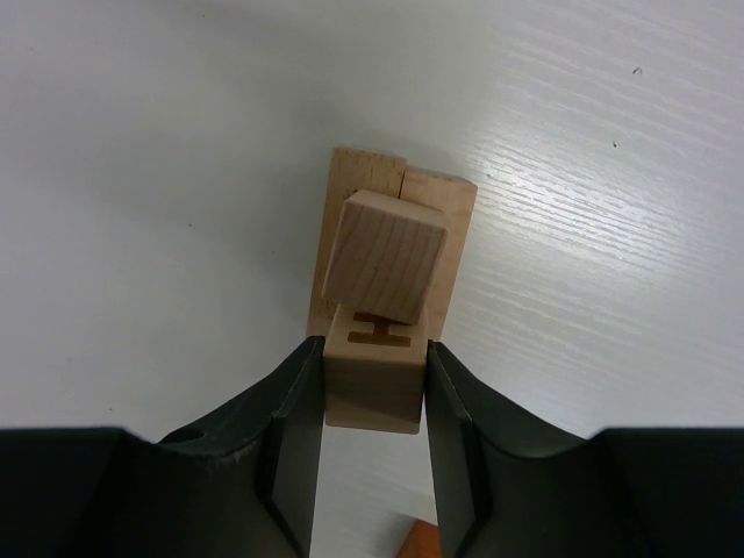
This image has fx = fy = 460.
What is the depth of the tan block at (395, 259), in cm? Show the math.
Real size ≈ 2.9 cm
Endpoints: (333, 242), (435, 270)
Size in pixels = √((435 - 333)² + (270 - 242)²) = 106 px
Depth = focal length × real size / size in pixels = 460 × 2.9 / 106 = 12.6 cm
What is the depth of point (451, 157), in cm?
15.9
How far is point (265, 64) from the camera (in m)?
0.155
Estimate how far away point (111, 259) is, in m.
0.182
